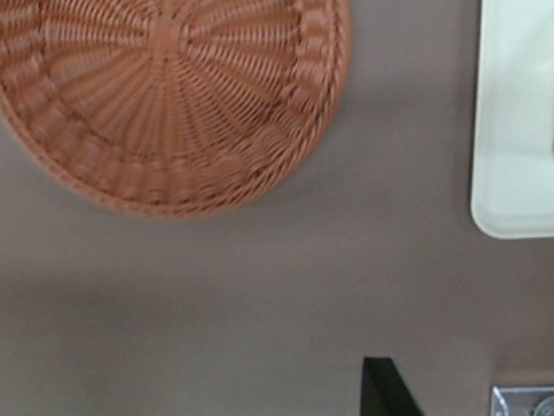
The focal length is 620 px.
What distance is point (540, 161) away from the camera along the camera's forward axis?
0.565 metres

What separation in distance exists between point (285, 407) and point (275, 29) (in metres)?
0.386

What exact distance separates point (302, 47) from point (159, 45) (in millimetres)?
119

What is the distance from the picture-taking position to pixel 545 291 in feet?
2.015

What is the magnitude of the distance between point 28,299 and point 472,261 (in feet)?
1.427

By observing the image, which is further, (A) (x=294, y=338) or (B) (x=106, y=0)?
(A) (x=294, y=338)

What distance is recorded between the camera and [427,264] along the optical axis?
60.3 centimetres

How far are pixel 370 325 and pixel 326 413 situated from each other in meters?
0.112

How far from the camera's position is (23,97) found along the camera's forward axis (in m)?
0.502

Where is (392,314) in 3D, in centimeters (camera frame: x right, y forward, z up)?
(11.1, 62.2, -10.2)

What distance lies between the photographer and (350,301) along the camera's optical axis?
0.617 meters

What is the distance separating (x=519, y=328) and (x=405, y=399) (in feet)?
1.788

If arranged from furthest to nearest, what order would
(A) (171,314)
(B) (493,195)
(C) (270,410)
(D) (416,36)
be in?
(C) (270,410)
(A) (171,314)
(B) (493,195)
(D) (416,36)

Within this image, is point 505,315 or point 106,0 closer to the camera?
point 106,0

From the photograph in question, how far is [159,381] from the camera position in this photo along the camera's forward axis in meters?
0.651

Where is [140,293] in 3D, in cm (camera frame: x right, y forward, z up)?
(-13.5, 61.3, -8.3)

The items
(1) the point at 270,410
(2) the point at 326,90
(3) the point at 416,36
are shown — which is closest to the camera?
(2) the point at 326,90

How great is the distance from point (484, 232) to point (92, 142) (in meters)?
0.359

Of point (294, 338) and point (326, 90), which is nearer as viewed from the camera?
point (326, 90)

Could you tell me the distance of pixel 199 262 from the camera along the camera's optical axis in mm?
601

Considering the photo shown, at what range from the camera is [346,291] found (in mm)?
613

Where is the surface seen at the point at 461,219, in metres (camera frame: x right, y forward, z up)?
(0.168, 0.586, -0.009)

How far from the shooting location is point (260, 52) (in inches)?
20.15
